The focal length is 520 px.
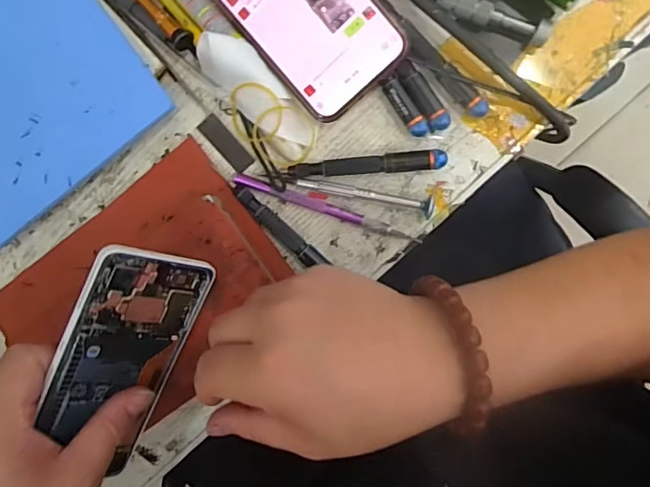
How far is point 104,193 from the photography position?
37.5cm

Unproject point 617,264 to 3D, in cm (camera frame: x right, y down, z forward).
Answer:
(15.8, 1.1, 28.8)

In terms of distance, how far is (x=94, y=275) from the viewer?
0.893ft

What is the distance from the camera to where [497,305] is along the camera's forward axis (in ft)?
0.91

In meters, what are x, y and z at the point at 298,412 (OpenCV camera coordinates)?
(-0.013, 0.079, 0.245)

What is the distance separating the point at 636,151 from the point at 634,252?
991mm

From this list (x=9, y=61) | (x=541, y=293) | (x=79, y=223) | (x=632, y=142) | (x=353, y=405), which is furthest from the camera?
(x=632, y=142)

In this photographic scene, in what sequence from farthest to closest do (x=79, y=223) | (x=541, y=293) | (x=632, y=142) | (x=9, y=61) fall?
(x=632, y=142) > (x=9, y=61) > (x=79, y=223) > (x=541, y=293)

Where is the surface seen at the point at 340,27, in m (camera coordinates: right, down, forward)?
(0.010, -0.140, 0.328)

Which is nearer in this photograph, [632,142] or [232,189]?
[232,189]

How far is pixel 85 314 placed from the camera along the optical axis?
0.28m

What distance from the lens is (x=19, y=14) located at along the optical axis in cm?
42.6

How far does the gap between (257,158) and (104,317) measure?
14.7 centimetres

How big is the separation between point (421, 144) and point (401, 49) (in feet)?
0.21

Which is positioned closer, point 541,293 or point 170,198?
point 541,293

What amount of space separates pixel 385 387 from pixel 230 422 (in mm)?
95

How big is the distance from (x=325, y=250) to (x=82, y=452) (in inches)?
7.51

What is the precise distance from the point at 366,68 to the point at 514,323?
181 millimetres

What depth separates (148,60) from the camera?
344mm

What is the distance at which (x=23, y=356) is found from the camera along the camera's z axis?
0.910 feet

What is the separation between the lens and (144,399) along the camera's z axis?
32.2 cm

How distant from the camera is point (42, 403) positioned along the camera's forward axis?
11.28 inches

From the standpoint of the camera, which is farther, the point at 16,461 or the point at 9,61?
the point at 9,61
